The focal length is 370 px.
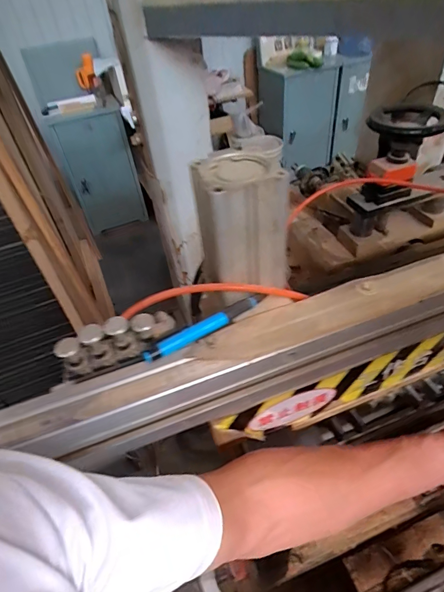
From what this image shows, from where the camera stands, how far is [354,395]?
436 millimetres

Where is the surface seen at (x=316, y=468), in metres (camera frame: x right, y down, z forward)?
(0.092, 0.168, 0.355)

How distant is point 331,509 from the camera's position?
35.0 cm

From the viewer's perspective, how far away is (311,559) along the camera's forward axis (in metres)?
0.824

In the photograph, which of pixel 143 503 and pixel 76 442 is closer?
pixel 143 503

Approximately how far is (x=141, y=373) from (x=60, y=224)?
3.055ft

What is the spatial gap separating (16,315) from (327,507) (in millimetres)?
565

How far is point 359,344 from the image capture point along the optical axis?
0.373 meters

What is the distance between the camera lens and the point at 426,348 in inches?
16.78

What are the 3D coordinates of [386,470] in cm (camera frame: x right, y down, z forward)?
(17.3, 18.4, 38.5)

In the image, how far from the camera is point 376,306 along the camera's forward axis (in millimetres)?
342

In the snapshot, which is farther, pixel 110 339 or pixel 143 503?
pixel 110 339

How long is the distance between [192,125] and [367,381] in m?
0.586

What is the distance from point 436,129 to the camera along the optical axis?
54.7cm

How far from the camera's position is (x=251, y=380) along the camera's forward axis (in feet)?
1.131

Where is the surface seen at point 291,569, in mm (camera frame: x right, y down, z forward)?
(157, 618, 826)

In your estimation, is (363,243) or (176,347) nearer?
(176,347)

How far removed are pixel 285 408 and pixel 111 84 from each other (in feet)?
8.481

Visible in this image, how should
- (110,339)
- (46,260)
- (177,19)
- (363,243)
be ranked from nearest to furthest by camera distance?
(110,339) < (177,19) < (46,260) < (363,243)

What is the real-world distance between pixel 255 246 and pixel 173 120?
502mm

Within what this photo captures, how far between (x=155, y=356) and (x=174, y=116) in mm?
546

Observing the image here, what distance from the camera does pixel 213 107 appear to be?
2.537 meters

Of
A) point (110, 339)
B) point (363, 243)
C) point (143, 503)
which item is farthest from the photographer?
point (363, 243)
